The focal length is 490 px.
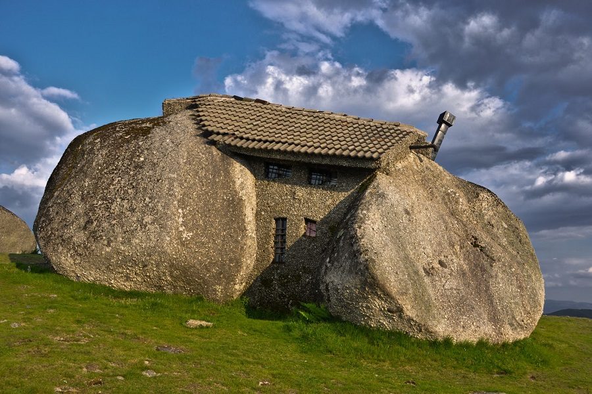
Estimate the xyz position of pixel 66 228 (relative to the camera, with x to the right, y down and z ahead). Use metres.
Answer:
(-8.64, 1.20, 18.56)

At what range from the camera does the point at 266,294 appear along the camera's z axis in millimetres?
19578

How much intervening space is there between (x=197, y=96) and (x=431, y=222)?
41.9 feet

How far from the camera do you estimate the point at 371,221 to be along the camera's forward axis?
1677 cm

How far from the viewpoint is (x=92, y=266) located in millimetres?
17969

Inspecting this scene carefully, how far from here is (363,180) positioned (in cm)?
1936

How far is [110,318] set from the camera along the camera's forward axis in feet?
49.9

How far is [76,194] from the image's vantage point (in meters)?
19.2

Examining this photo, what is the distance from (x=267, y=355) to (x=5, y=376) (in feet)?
21.0

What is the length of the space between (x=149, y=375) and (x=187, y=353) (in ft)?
6.09

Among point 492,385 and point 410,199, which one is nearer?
point 492,385

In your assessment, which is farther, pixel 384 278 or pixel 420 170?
pixel 420 170

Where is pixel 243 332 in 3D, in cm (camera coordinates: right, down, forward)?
(-170, 442, 1603)

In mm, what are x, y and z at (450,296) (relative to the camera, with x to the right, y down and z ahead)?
(5303, 3426, 16922)

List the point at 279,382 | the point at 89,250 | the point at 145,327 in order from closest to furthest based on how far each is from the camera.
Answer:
the point at 279,382, the point at 145,327, the point at 89,250

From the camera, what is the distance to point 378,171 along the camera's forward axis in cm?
1927

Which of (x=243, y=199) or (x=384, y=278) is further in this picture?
(x=243, y=199)

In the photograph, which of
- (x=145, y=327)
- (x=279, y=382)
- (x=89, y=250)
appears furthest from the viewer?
(x=89, y=250)

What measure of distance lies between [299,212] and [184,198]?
4549 millimetres

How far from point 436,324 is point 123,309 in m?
10.3

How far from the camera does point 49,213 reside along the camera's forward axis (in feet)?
63.5

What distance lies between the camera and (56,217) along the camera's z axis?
19000mm

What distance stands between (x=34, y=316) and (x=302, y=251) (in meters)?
9.51
